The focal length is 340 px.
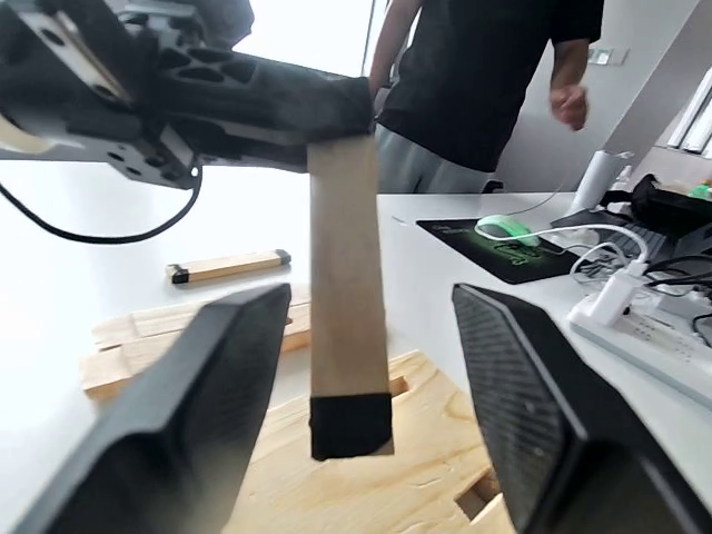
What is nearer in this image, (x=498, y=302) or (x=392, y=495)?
(x=498, y=302)

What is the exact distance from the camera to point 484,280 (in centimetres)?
49.4

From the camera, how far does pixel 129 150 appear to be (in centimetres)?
12.6

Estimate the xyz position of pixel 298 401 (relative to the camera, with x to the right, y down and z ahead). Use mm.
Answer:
(-42, 78, 220)

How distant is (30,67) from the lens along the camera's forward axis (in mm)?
121

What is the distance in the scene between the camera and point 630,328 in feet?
1.286

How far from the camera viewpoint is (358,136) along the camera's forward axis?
123 millimetres

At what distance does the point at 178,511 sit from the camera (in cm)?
5.9

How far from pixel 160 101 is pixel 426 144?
92.8cm

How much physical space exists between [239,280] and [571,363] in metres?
0.352

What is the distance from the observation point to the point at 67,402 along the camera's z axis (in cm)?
21.7

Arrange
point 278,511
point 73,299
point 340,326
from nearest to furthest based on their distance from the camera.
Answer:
point 340,326
point 278,511
point 73,299

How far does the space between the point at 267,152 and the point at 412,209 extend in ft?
2.059

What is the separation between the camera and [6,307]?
271 mm

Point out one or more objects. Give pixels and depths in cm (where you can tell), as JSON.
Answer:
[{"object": "person", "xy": [477, 78]}, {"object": "short black-tipped crossbar", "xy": [228, 267], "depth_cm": 36.9}]

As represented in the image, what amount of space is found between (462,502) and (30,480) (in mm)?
232

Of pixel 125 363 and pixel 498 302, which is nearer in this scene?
pixel 498 302

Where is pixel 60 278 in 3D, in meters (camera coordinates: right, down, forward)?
(-0.282, -0.003, 0.315)
